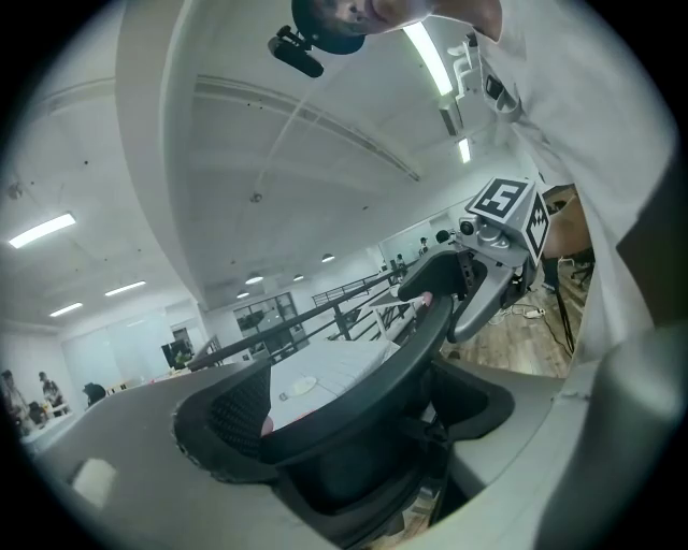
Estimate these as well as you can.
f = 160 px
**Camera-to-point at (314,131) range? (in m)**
2.00 meters

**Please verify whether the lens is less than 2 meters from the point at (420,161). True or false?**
False

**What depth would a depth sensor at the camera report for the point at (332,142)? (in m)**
2.35 meters

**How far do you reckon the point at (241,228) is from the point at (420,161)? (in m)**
4.86 meters

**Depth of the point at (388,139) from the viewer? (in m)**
2.48 meters

